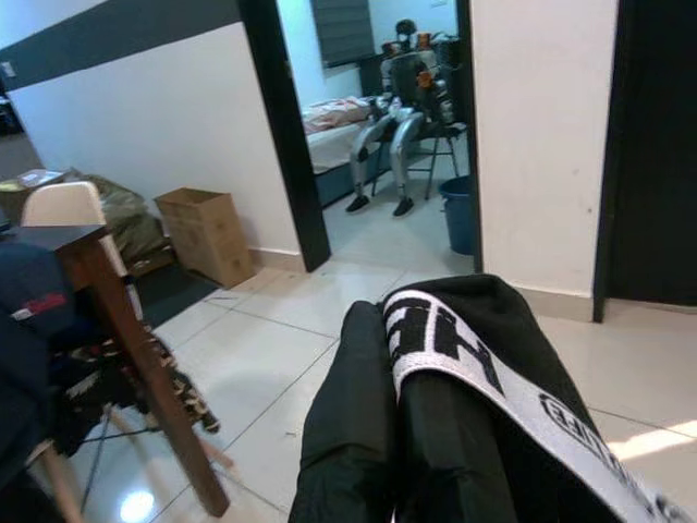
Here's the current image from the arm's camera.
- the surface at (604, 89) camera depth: 104.5 cm
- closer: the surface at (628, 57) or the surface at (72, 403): the surface at (72, 403)
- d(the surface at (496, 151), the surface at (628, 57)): 36.7 cm
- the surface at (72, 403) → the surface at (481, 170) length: 113.5 cm
